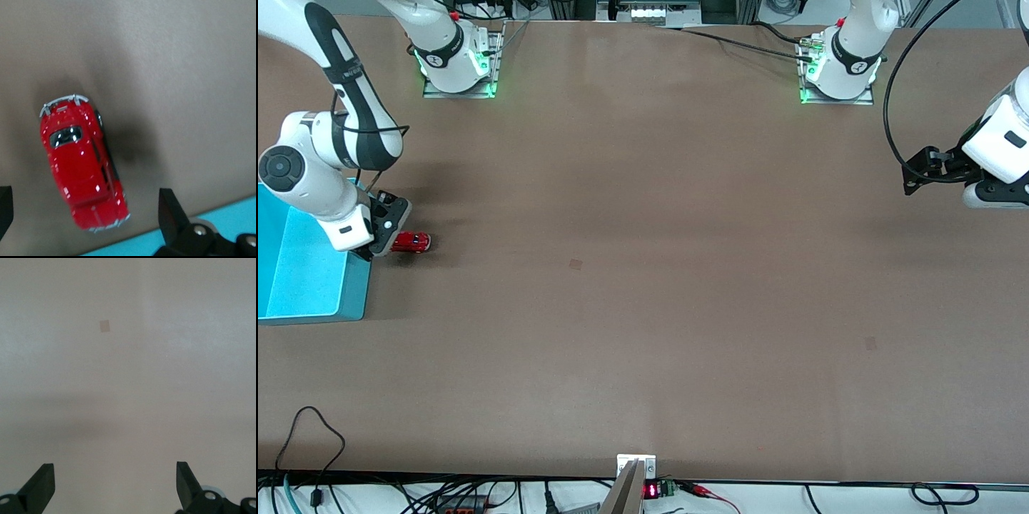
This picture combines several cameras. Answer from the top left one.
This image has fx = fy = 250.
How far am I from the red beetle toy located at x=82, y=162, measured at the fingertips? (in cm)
2.2 centimetres.
